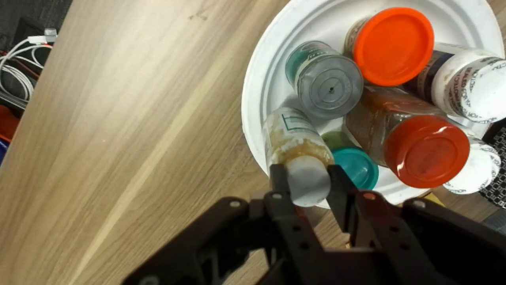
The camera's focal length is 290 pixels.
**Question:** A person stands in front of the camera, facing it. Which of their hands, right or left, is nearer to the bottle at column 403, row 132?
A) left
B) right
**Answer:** A

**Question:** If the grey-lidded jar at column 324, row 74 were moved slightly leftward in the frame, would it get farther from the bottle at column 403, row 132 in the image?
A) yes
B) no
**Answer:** A

